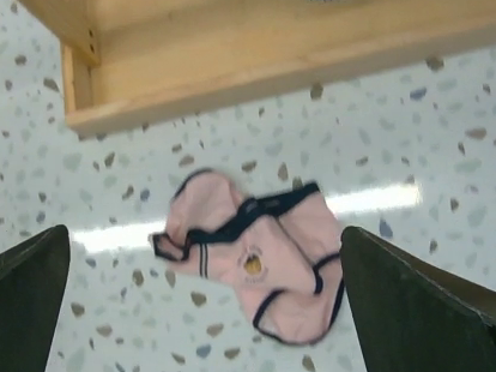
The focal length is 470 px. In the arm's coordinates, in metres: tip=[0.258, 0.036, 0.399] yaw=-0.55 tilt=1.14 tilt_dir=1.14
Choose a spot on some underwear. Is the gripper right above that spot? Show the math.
Underwear: at (272, 246)
Going straight down, the gripper lands at: (298, 281)
Offset right in the image ≈ -0.025 m
Offset up in the image ≈ 0.034 m
Image right, in the arm's axes = (cos(yaw), sin(yaw)) = (cos(-0.55), sin(-0.55)) = (0.853, -0.523)
Image up, in the arm's axes = (-sin(yaw), cos(yaw)) = (0.523, 0.853)
Move = offset right * image right + offset up * image up = -0.025 * (0.853, -0.523) + 0.034 * (0.523, 0.853) = (-0.004, 0.042) m
New position = tip + move = (0.258, 0.036) + (-0.004, 0.042) = (0.254, 0.078) m
Length of the move = sqrt((-0.004)^2 + 0.042^2) = 0.042 m
Lined up (within 0.02 m)? 0.042 >= 0.02, so no
